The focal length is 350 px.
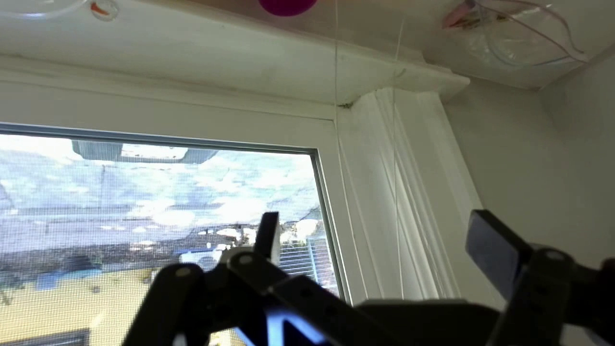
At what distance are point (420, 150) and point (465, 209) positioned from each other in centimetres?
8.1

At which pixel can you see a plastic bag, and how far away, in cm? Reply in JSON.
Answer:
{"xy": [523, 34], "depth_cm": 49.1}

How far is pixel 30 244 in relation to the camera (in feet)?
1.002

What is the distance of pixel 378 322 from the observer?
0.258ft

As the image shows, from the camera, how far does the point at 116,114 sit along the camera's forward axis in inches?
12.22

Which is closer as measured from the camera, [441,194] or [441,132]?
[441,194]

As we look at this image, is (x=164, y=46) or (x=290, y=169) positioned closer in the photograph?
(x=164, y=46)

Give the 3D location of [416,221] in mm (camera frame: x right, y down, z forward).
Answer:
(108, 47, 356)

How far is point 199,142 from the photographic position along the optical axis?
34.5 cm

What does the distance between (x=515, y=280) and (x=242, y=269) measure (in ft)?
0.313

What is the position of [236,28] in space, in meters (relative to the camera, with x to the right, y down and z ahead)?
(-0.061, -0.122, 0.293)

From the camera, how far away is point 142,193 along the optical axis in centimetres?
35.0

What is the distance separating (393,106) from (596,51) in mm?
419

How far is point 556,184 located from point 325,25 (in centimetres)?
43.9

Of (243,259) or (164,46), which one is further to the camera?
(164,46)

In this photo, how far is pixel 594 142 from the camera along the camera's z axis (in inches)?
23.04

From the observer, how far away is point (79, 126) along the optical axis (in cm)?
29.5

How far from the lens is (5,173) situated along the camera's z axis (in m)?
0.297
